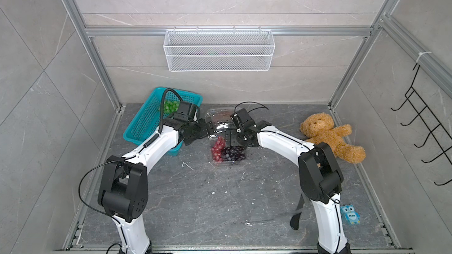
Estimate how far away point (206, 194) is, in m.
0.913
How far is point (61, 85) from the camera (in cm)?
81.9
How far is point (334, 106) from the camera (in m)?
1.263
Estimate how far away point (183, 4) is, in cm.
86.3
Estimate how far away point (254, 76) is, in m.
1.129
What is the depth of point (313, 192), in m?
0.562
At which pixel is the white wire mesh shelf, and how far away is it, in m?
(186, 53), 0.955 m
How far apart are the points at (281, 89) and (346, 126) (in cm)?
36.4
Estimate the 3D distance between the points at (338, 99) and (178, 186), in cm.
94.4
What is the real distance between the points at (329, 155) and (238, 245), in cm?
46.7
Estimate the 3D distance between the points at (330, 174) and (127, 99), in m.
1.048
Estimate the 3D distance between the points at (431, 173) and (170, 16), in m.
1.058
